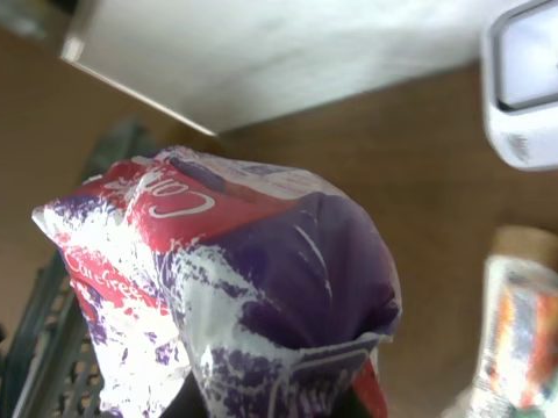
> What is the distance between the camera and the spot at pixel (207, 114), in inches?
approx. 34.8 inches
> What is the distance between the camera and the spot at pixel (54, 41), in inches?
approx. 31.4 inches
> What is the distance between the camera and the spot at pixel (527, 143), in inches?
approx. 12.8 inches
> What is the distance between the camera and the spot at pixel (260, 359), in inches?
approx. 2.4 inches
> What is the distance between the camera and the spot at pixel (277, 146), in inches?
approx. 28.5 inches
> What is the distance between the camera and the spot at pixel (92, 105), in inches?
approx. 33.4 inches
